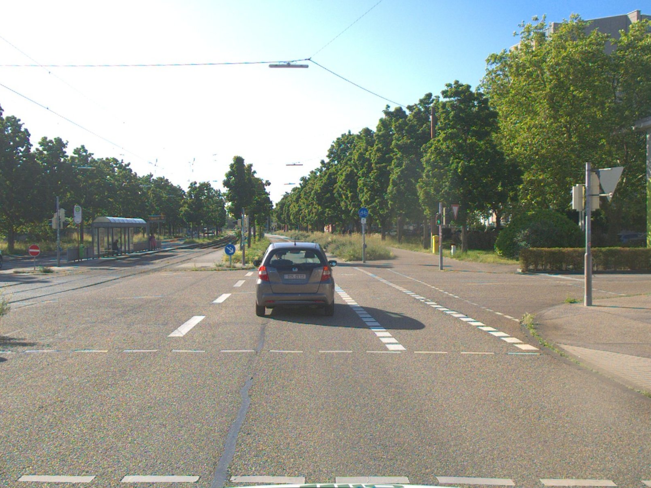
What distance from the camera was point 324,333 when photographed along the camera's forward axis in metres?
11.4

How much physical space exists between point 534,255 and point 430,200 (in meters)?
11.8

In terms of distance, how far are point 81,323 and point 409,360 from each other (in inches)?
275

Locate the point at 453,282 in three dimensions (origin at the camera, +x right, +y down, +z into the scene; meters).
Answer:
(4.69, 1.37, 24.28)

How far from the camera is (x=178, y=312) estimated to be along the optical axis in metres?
14.7

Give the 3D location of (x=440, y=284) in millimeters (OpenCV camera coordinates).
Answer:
(4094, 1388, 23388)

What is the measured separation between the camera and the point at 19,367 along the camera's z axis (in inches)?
323

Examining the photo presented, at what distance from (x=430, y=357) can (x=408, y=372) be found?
1106 mm

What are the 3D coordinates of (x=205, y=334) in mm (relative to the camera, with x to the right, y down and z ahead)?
(-2066, 1476, 11282)

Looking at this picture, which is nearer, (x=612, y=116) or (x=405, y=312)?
(x=405, y=312)

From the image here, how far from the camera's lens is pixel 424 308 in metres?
16.0

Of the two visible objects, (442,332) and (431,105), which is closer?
(442,332)

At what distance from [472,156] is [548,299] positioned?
89.0 feet

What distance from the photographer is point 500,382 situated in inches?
301

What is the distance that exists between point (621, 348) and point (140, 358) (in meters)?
6.93

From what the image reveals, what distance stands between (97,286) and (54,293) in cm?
329

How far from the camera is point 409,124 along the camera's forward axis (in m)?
55.3

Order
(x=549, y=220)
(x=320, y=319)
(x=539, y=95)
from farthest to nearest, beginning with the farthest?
1. (x=539, y=95)
2. (x=549, y=220)
3. (x=320, y=319)

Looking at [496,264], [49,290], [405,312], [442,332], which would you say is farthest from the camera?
[496,264]

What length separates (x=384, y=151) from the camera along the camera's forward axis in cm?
6505

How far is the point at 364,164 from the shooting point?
66452 millimetres

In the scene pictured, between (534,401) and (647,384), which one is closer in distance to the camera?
(534,401)

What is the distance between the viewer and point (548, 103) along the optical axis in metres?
43.5
